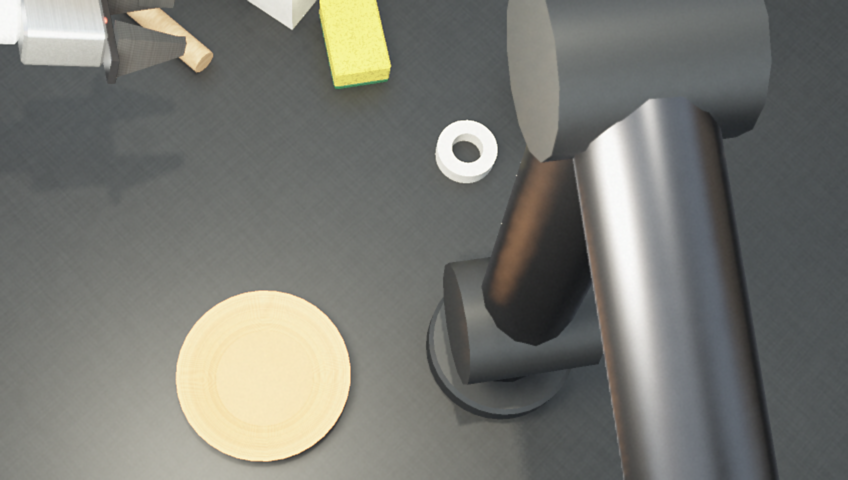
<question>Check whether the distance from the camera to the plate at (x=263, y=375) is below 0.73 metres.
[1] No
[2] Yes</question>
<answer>[1]</answer>
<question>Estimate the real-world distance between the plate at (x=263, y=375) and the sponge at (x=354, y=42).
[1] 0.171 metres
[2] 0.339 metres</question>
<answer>[2]</answer>
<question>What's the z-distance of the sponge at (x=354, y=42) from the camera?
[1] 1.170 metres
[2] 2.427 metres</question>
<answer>[1]</answer>
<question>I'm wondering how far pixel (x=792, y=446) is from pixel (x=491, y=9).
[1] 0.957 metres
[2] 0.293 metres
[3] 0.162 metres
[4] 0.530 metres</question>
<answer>[4]</answer>
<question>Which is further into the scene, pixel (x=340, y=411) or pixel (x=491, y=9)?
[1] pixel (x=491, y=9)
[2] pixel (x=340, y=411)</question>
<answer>[1]</answer>
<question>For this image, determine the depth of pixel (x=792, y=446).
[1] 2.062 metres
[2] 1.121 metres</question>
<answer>[2]</answer>
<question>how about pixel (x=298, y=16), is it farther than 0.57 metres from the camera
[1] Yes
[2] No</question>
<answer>[1]</answer>
